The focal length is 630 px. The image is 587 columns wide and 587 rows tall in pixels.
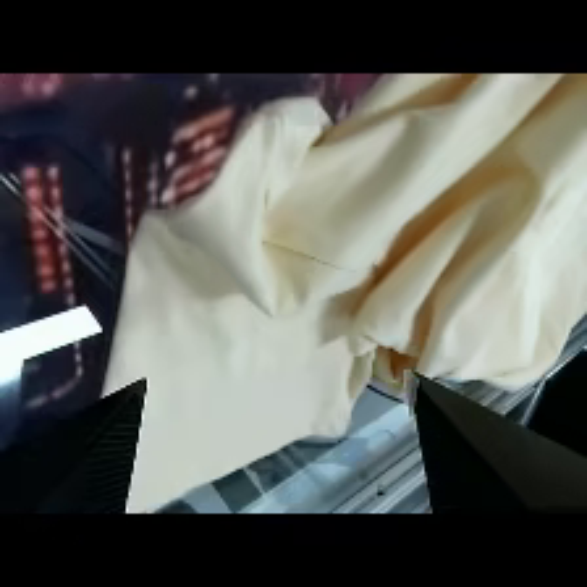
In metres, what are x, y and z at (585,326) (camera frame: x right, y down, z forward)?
(0.359, 0.026, 0.723)

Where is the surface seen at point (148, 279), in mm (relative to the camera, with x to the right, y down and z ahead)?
(-44, -9, 220)

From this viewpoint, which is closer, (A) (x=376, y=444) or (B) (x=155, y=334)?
(B) (x=155, y=334)

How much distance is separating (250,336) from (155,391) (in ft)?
0.161

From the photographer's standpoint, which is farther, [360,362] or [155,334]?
[360,362]

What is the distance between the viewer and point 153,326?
23.7cm

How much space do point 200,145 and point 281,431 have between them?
196mm

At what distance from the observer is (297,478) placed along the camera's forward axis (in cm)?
40.7

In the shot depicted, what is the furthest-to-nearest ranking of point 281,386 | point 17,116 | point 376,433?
point 376,433 > point 281,386 > point 17,116

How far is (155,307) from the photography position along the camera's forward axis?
232 mm

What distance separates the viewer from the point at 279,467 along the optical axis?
0.379 m

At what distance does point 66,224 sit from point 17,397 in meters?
0.066

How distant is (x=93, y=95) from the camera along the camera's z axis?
170 mm

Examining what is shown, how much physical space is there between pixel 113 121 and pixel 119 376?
0.101 meters

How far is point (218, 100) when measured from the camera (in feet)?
0.647

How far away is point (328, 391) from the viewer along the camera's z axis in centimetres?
36.5

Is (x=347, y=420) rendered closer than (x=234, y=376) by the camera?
No

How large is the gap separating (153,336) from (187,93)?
0.094 meters

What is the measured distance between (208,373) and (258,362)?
0.101ft

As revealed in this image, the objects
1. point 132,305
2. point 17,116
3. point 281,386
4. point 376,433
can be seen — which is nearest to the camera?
point 17,116

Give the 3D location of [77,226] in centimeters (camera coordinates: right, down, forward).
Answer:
(-5.9, -2.3, 19.0)

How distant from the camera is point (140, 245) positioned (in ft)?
0.689

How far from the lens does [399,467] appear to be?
52.2 centimetres
